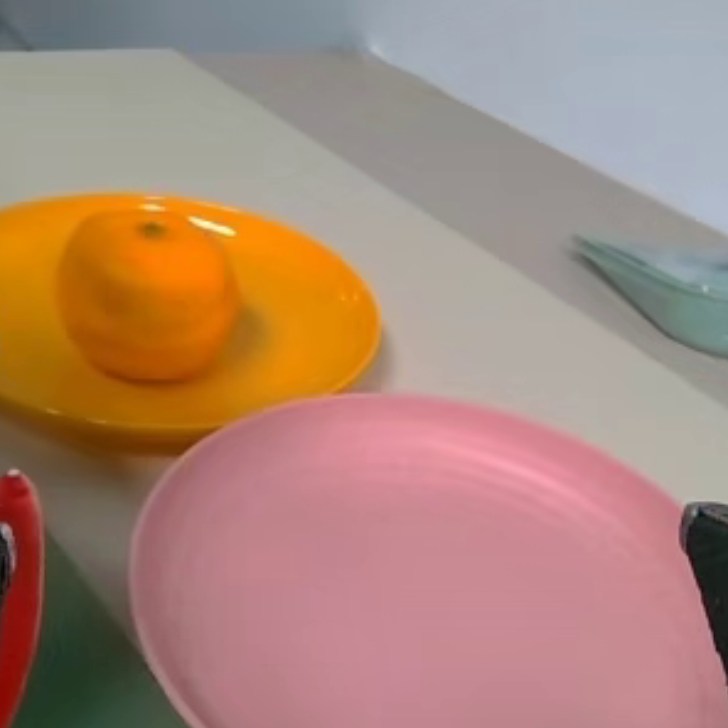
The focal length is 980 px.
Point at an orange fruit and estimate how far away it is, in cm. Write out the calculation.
Position in the image: (146, 281)
Edges: (57, 295), (239, 295)
Span in pixels = 239 - 57 = 182 px
Physical span: about 7.3 cm
Depth = focal length * physical span / span in pixels = 980 * 7.3 / 182 = 39.3 cm
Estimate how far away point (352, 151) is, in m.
0.669
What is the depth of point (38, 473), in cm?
33.9
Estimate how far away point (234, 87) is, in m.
0.752
